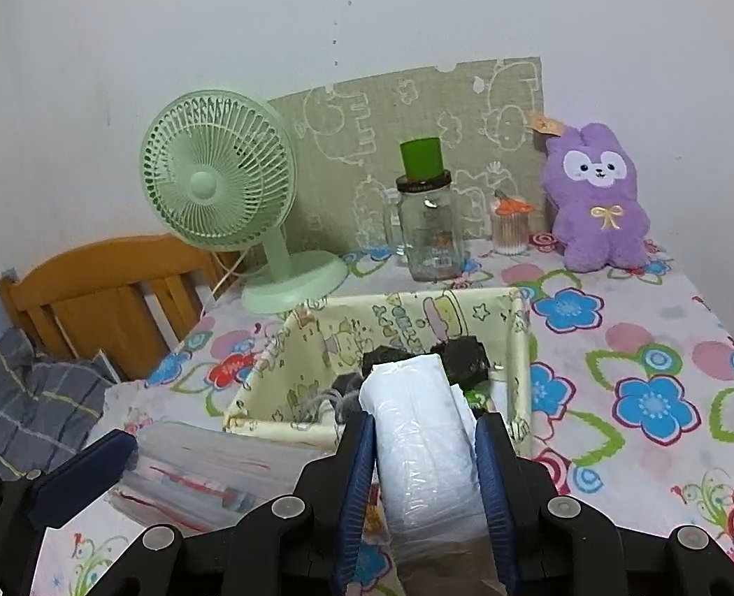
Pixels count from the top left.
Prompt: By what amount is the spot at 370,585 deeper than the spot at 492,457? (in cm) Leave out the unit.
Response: 14.6

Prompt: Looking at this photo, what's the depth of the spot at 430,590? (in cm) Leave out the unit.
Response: 8.5

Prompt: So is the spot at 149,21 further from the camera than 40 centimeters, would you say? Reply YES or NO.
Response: YES

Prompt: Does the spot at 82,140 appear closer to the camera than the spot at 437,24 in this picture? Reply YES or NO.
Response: NO

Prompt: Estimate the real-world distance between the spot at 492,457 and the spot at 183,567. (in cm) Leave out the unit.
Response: 7.1

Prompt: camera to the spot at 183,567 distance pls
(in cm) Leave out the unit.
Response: 6.4

